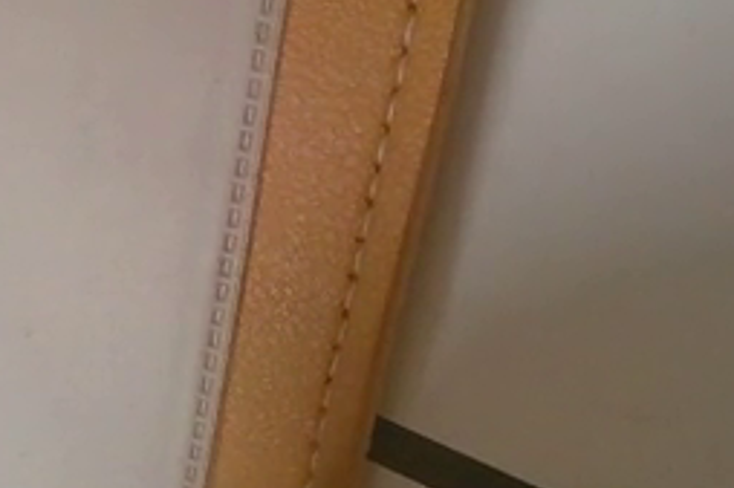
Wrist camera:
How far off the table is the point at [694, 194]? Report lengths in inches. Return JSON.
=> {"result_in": 0.0}
